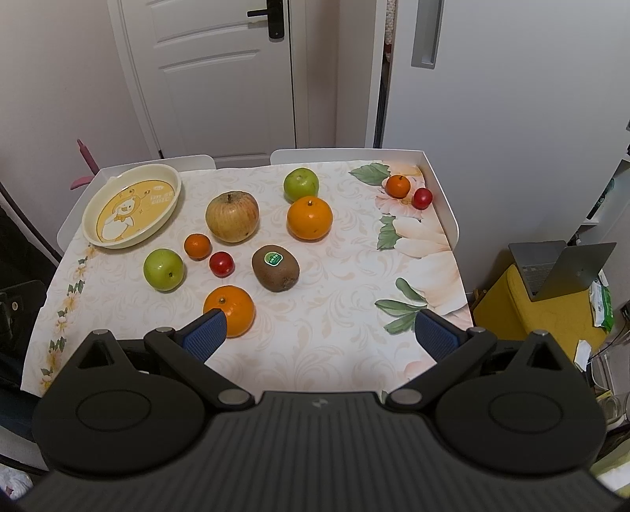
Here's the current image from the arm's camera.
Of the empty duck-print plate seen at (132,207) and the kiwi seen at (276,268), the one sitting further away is the empty duck-print plate.
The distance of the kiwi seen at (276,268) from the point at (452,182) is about 510 millimeters.
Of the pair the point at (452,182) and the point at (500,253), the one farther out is the point at (500,253).
